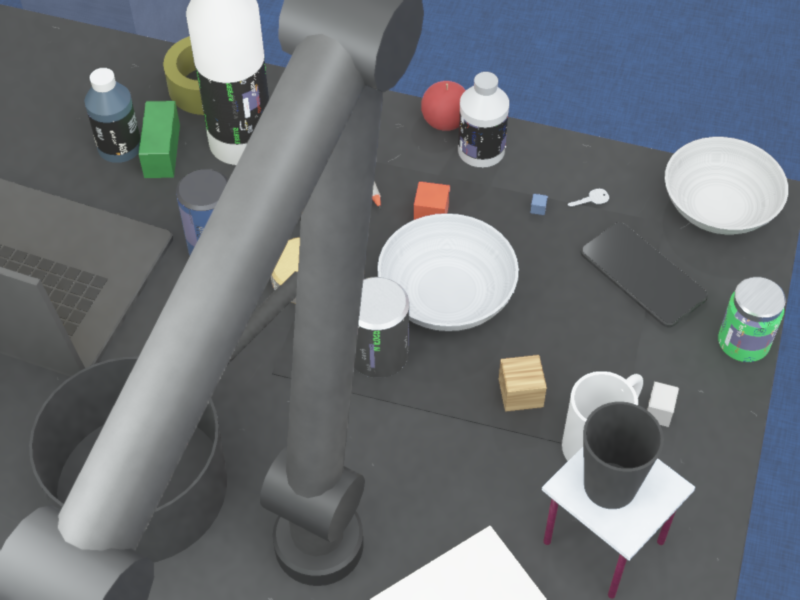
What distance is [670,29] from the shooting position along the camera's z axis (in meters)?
3.110

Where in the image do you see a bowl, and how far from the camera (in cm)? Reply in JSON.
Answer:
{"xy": [726, 185], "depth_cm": 176.6}

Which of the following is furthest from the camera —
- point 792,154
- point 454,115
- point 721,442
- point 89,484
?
point 792,154

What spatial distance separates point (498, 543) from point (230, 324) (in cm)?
60.7

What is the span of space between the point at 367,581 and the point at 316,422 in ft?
0.909

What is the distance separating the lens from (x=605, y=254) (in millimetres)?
1692

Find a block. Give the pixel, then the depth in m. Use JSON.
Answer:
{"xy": [159, 139], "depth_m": 1.758}

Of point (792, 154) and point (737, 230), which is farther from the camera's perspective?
point (792, 154)

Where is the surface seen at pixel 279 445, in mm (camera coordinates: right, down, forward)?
(-139, 168, 1544)

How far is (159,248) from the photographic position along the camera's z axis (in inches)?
66.84

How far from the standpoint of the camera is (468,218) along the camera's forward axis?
1.675 m

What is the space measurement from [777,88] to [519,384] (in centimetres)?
172.3

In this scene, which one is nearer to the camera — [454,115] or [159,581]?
[159,581]

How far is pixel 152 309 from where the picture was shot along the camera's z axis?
5.436 ft

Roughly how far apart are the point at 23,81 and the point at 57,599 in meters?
1.178

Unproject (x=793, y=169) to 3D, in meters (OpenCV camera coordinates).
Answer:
(0.842, -0.279, 2.857)

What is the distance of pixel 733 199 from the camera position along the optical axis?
5.749 feet

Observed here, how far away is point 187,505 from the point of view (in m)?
1.401

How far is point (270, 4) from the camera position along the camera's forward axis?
124.59 inches
